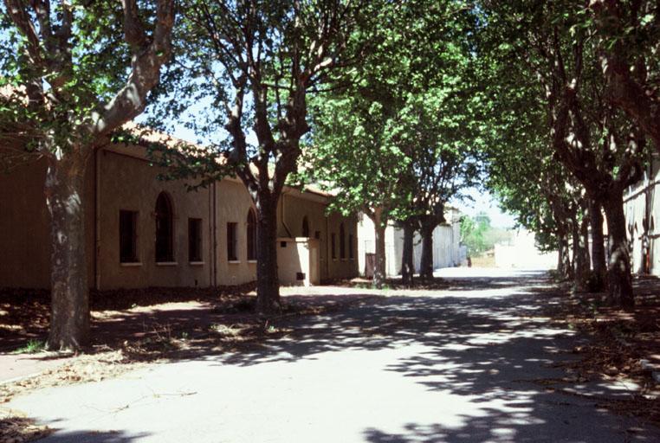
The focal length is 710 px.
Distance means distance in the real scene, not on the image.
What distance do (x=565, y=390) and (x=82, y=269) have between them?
23.5 feet

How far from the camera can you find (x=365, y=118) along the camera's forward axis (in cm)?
1894

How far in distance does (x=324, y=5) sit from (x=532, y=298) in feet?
40.8

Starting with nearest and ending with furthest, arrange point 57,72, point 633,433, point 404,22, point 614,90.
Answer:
1. point 633,433
2. point 614,90
3. point 57,72
4. point 404,22

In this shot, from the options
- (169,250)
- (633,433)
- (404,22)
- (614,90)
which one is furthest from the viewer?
(169,250)

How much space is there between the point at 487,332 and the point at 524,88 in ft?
24.9

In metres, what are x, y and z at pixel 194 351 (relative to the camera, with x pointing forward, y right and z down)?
(11.06, -2.11, 2.03)

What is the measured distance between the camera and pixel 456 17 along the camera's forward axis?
15.8 meters

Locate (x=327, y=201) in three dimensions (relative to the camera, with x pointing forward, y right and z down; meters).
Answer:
(39.03, -0.12, -1.12)

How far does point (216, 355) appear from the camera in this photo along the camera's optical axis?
10602mm

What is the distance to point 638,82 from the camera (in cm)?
960

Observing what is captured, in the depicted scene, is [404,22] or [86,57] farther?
[404,22]

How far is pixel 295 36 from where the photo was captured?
15.3m

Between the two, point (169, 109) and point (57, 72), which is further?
point (169, 109)

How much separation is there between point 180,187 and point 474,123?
33.8 ft

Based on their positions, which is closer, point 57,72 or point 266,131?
point 57,72

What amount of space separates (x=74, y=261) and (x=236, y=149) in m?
6.73

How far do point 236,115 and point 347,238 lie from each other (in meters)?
27.8

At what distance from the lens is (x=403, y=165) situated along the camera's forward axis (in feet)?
91.6

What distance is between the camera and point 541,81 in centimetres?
1661

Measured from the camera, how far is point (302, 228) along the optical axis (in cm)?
3672

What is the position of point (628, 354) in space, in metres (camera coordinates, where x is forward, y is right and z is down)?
(9.41, 3.96, 1.76)

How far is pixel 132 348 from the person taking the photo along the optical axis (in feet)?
36.0
